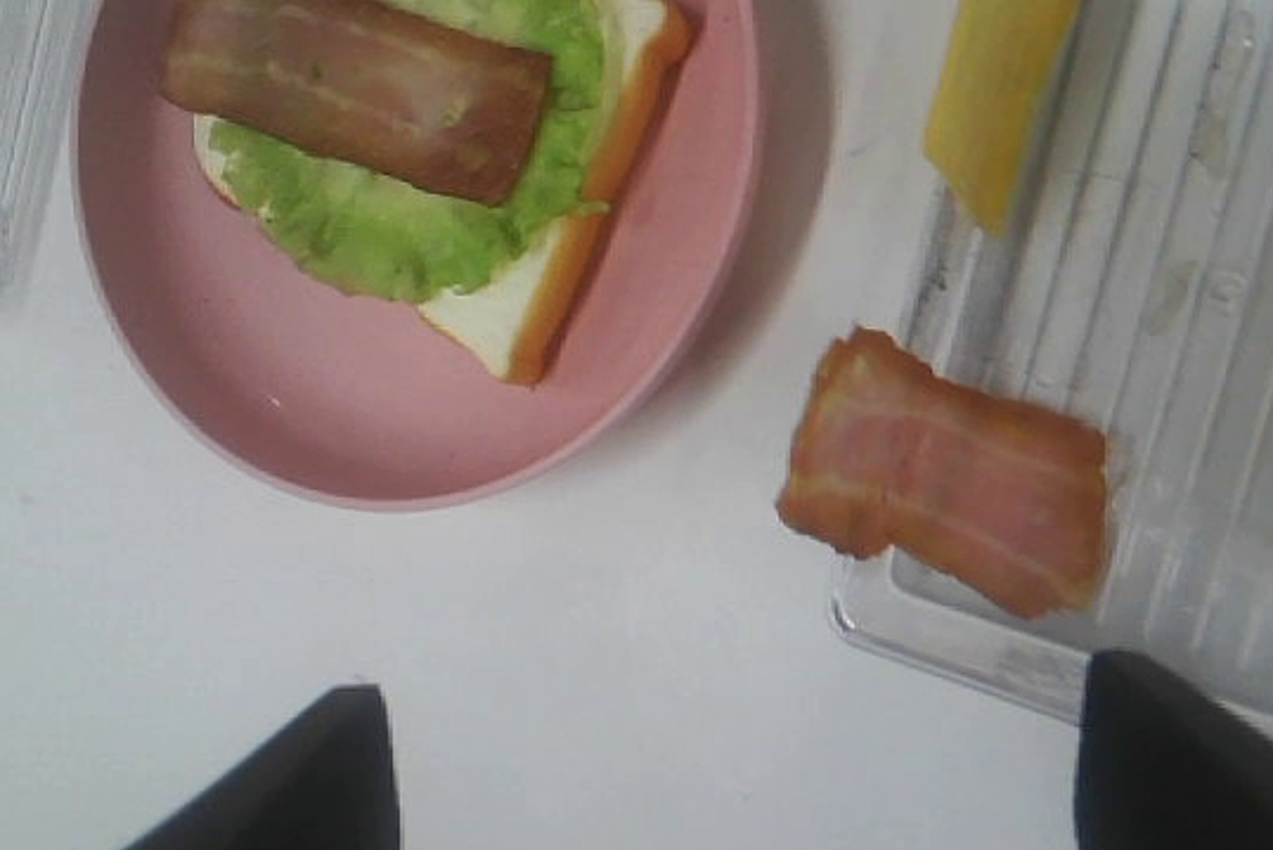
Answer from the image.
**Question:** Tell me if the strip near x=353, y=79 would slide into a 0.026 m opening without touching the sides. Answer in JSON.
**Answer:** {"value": false}

